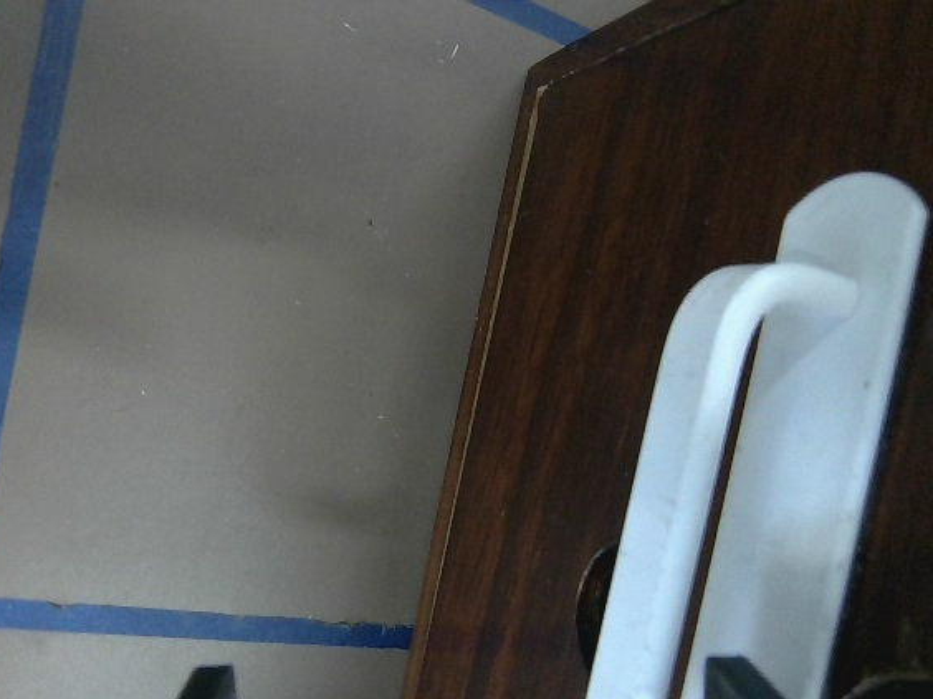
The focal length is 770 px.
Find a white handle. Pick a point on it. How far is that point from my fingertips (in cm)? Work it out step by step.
Where the fingertips would meet: pixel (464, 679), depth ≈ 16.0 cm
White handle: pixel (831, 298), depth ≈ 13.7 cm
Forward = object depth - fingertip depth = 13.7 - 16.0 = -2.3 cm
Right of the fingertips ≈ 6.4 cm
Down from the fingertips ≈ -7.7 cm
Total distance = sqrt(forward^2 + right^2 + down^2) = sqrt((-2.3)^2 + 6.4^2 + (-7.7)^2) = 10.3 cm
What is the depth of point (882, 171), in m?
0.146
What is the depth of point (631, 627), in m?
0.132
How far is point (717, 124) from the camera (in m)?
0.191
